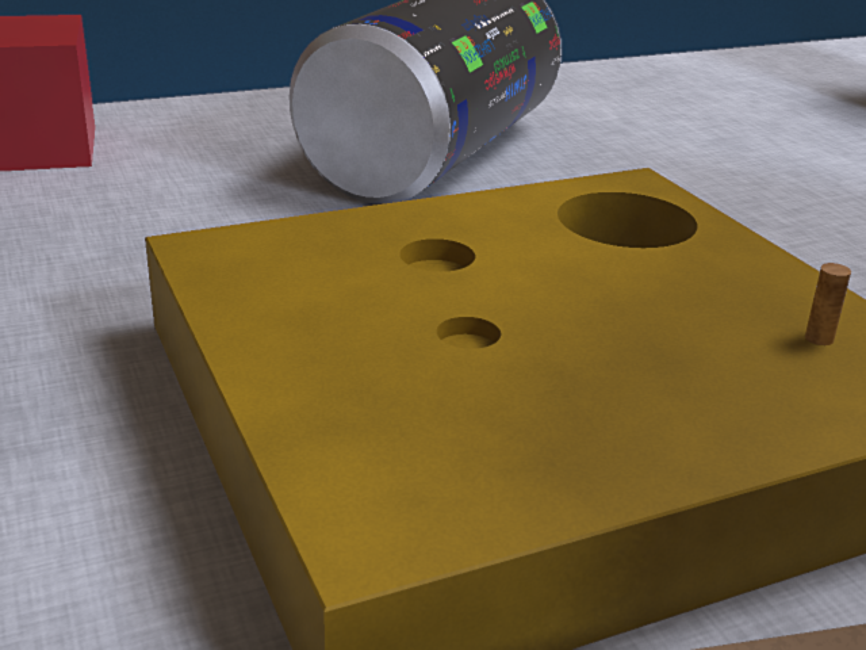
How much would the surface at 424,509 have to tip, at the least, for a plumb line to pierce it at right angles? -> roughly 0°
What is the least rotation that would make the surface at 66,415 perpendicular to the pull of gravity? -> roughly 0°
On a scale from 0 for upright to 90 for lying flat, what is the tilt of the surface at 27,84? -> roughly 0°
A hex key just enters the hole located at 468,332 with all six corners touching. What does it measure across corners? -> roughly 0.6 inches
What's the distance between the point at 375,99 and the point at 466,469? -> roughly 7.8 inches
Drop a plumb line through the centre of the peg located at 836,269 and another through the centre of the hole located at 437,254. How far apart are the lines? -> roughly 4.0 inches
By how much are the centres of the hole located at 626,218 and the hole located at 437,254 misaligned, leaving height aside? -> roughly 2.5 inches
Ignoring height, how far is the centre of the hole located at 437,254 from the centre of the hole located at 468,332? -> roughly 1.7 inches
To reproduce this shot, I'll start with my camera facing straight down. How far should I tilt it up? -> roughly 61°
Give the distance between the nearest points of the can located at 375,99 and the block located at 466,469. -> roughly 1.6 inches
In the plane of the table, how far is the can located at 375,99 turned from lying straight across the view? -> roughly 64°
